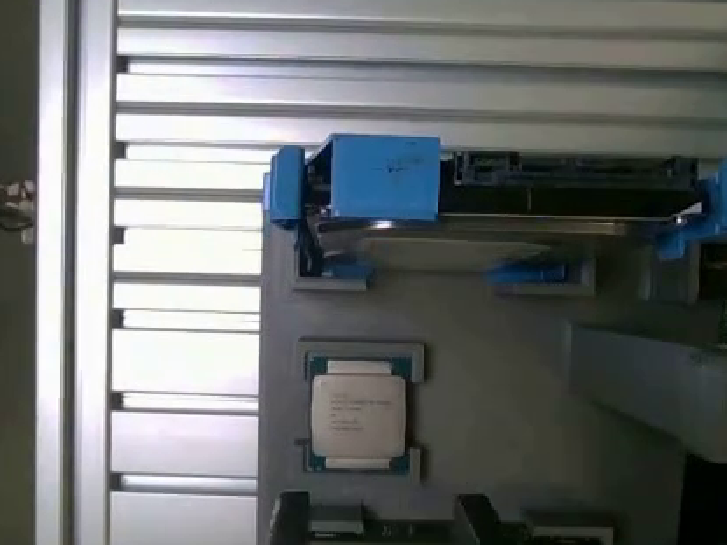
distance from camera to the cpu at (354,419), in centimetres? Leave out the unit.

30.4

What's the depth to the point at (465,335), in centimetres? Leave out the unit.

32.0

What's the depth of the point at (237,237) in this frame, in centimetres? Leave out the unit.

32.5

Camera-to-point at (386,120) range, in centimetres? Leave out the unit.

32.9

